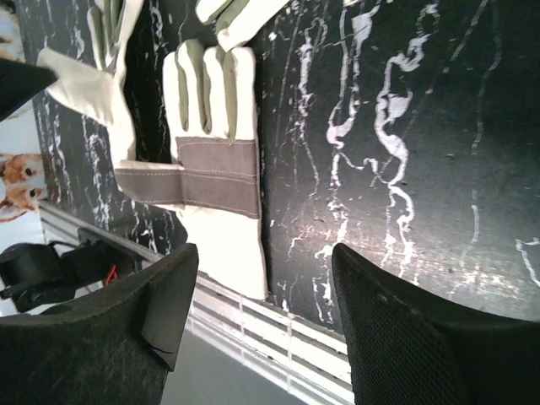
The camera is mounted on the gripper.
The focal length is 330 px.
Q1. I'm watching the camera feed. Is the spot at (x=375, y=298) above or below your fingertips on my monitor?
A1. below

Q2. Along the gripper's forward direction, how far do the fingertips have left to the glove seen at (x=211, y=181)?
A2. about 0.168 meters

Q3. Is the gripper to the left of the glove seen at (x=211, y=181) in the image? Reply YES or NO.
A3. NO

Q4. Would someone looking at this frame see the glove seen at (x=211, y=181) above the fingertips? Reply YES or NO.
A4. YES

